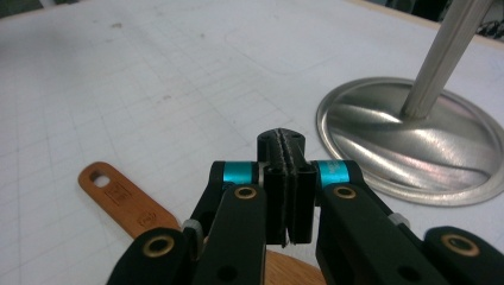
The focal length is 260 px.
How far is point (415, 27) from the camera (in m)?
0.348
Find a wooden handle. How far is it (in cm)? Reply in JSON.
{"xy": [132, 208], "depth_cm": 17.3}
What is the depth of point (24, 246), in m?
0.165
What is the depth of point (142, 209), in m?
0.173
